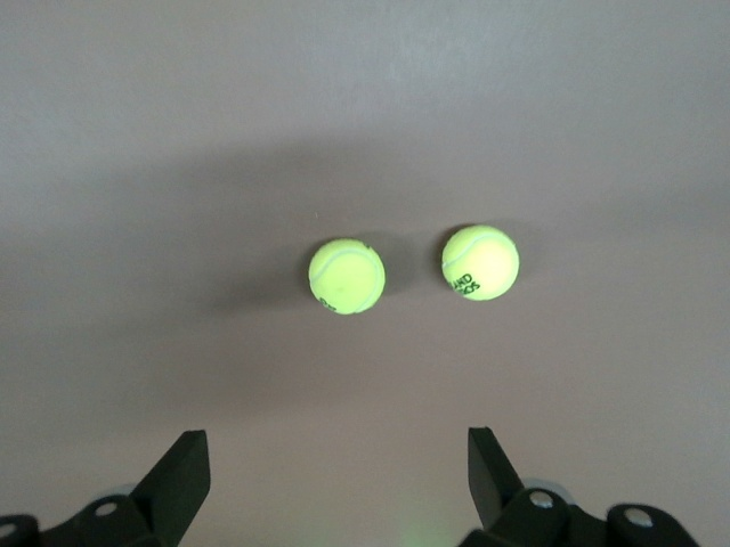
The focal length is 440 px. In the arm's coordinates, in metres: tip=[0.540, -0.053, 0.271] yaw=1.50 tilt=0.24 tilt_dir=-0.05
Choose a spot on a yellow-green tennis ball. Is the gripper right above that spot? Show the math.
Yellow-green tennis ball: pixel (346, 268)
Going straight down, the gripper lands at: (350, 252)
Error right in the image ≈ -0.004 m
Error up in the image ≈ -0.011 m
Image right, in the arm's axes = (cos(yaw), sin(yaw)) = (cos(1.50), sin(1.50)) = (0.071, 0.997)
Image up, in the arm's axes = (-sin(yaw), cos(yaw)) = (-0.997, 0.071)
Move = error right × image right + error up × image up = -0.004 × (0.071, 0.997) + (-0.011) × (-0.997, 0.071) = (0.011, -0.005) m
New position = tip + move = (0.540, -0.053) + (0.011, -0.005) = (0.551, -0.058) m
Length of the move = √(0.011² + (-0.005)²) = 0.012 m
Lined up (within 0.02 m)? 0.012 < 0.02, so yes
